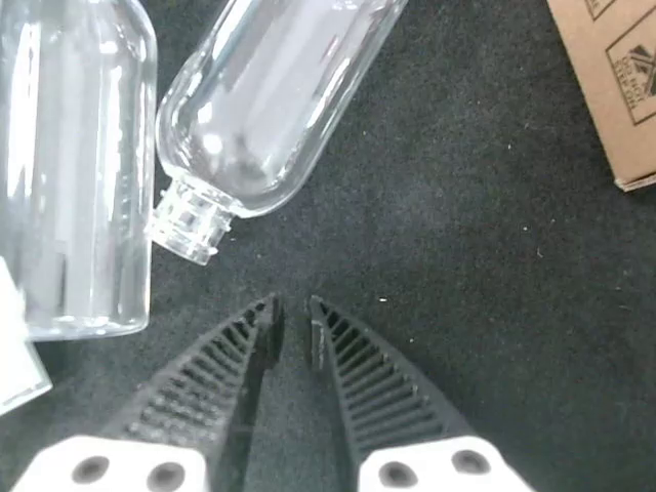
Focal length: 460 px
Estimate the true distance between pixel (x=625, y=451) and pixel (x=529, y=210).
77 mm or so.
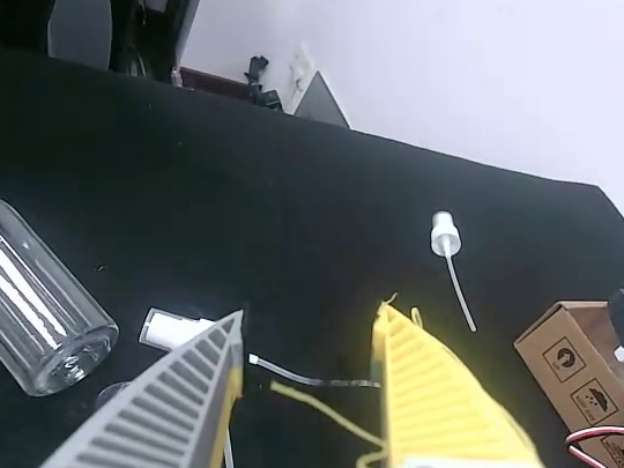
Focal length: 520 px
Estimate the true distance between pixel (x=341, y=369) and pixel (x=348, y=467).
57 mm or so.
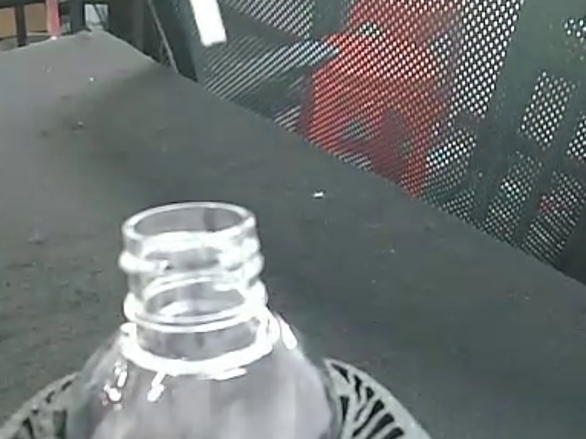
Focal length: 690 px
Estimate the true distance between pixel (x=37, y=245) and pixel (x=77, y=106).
163 mm or so.
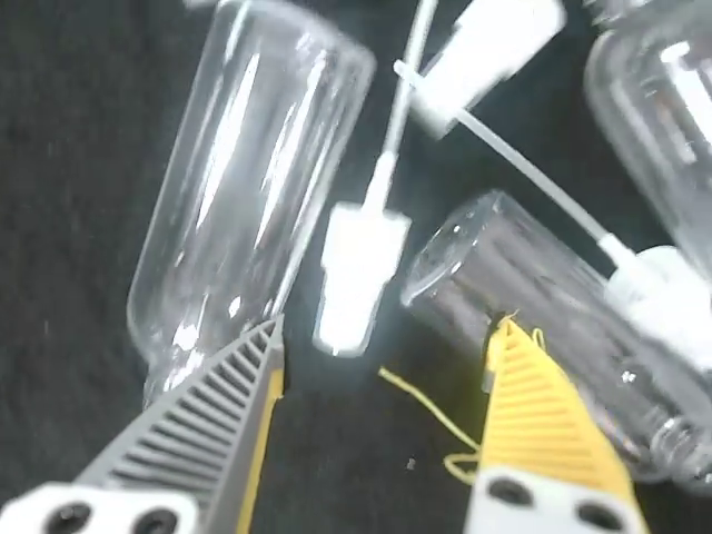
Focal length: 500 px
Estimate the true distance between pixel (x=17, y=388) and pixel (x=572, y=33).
213 mm or so.
